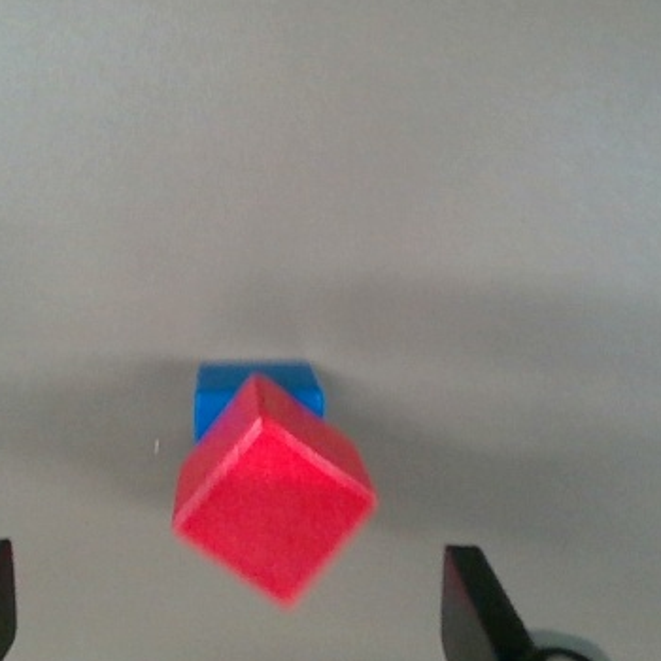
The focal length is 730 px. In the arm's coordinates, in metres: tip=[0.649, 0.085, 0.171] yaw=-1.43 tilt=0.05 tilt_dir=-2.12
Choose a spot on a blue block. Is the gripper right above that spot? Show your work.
Blue block: at (218, 380)
Going straight down, the gripper lands at: (239, 452)
Error right in the image ≈ -0.008 m
Error up in the image ≈ 0.006 m
Image right, in the arm's axes = (cos(yaw), sin(yaw)) = (cos(-1.43), sin(-1.43)) = (0.140, -0.990)
Image up, in the arm's axes = (-sin(yaw), cos(yaw)) = (0.990, 0.140)
Move = error right × image right + error up × image up = -0.008 × (0.140, -0.990) + 0.006 × (0.990, 0.140) = (0.005, 0.009) m
Goal = tip + move = (0.649, 0.085) + (0.005, 0.009) = (0.654, 0.094) m
Length of the move = √(0.005² + 0.009²) = 0.010 m
Lined up (within 0.02 m)? 0.010 < 0.02, so yes
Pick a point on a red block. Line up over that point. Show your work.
Red block: at (272, 493)
Going straight down, the gripper lands at: (239, 452)
Error right in the image ≈ 0.011 m
Error up in the image ≈ -0.014 m
Image right, in the arm's axes = (cos(yaw), sin(yaw)) = (cos(-1.43), sin(-1.43)) = (0.140, -0.990)
Image up, in the arm's axes = (-sin(yaw), cos(yaw)) = (0.990, 0.140)
Move = error right × image right + error up × image up = 0.011 × (0.140, -0.990) + (-0.014) × (0.990, 0.140) = (-0.012, -0.013) m
Goal = tip + move = (0.649, 0.085) + (-0.012, -0.013) = (0.637, 0.072) m
Length of the move = √((-0.012)² + (-0.013)²) = 0.018 m
Lined up to begin with (within 0.02 m)? 0.018 < 0.02, so yes
